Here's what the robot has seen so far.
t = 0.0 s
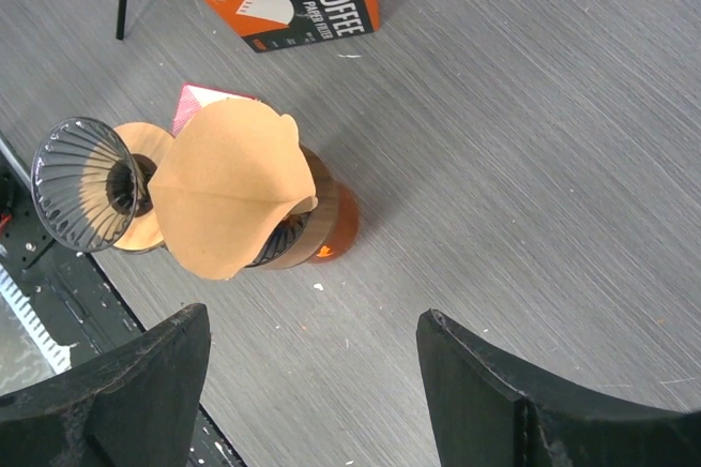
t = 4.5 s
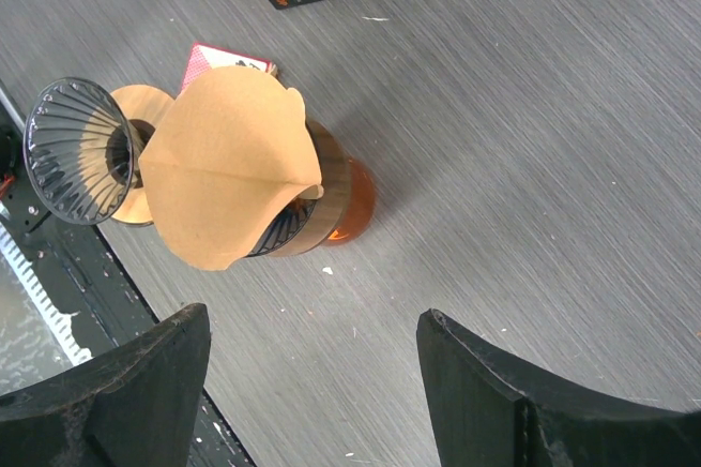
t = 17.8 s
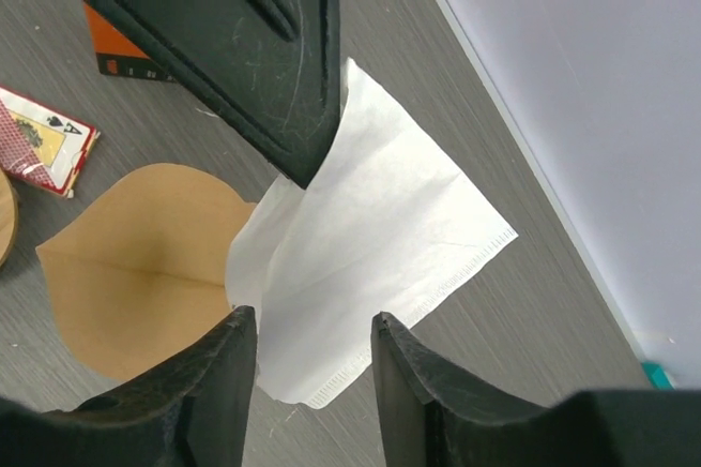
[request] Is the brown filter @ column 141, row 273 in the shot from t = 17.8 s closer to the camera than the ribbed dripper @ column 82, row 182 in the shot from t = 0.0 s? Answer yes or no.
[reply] yes
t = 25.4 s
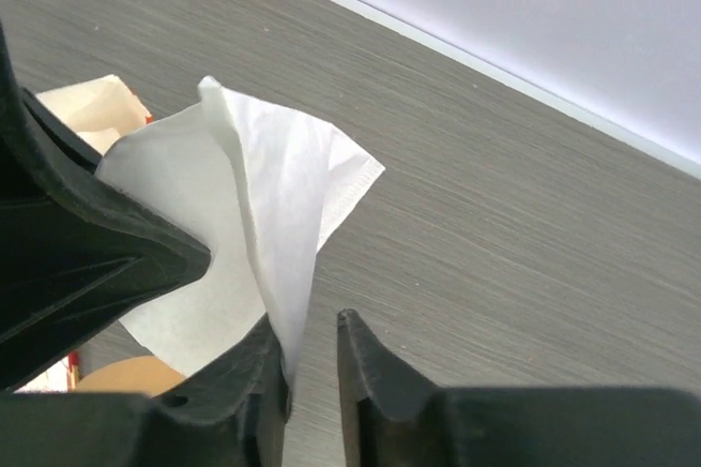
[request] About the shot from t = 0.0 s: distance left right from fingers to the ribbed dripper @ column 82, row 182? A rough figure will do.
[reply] left by 21 centimeters
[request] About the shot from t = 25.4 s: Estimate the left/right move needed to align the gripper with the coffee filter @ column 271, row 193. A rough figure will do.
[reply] left by 1 centimeter
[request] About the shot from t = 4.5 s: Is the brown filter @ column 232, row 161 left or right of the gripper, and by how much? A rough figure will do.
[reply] left by 4 centimeters
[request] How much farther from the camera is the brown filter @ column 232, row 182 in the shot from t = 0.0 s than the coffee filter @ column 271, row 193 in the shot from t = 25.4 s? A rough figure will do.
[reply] 15 centimeters
